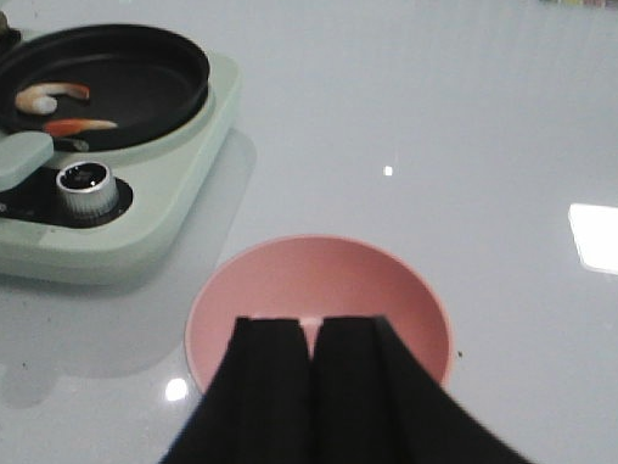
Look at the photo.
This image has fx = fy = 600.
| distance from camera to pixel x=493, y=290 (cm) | 41 |
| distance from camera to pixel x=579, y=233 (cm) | 46 |
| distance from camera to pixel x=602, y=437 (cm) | 33 |
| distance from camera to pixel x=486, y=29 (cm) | 74 |
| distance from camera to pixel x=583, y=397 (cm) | 35 |
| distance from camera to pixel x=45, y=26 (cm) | 70 |
